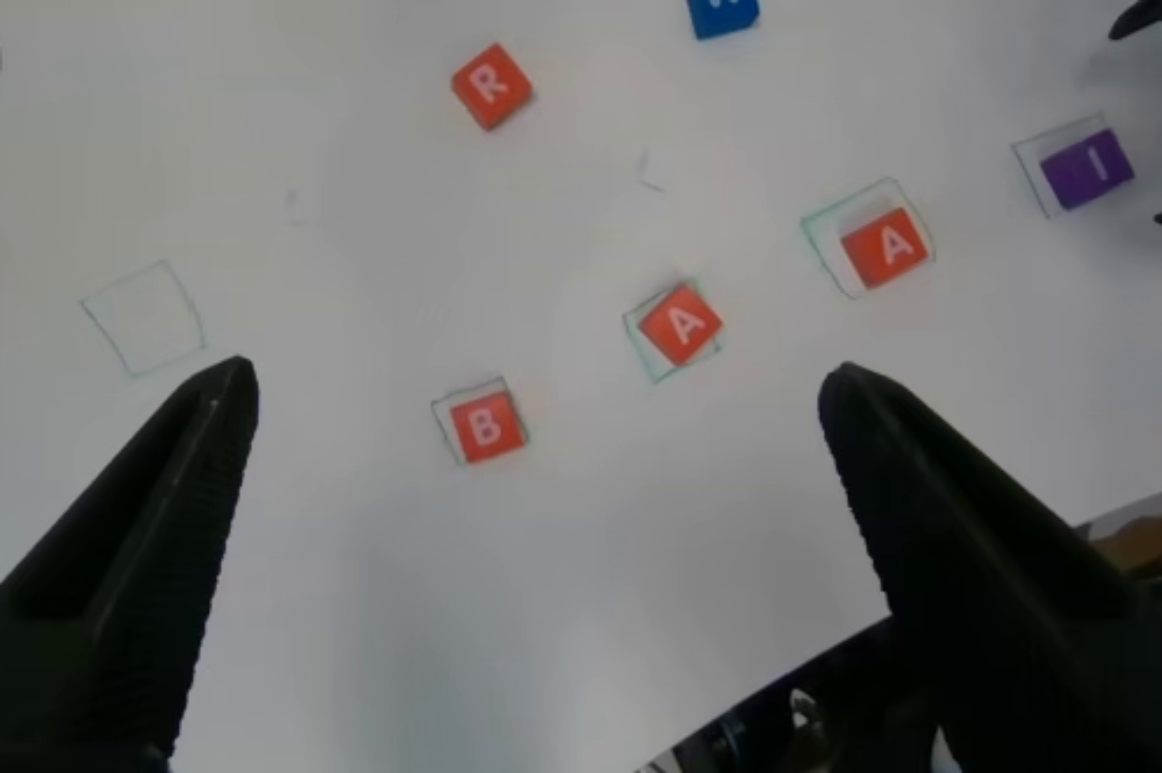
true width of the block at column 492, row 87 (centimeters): 3
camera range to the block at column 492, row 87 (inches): 15
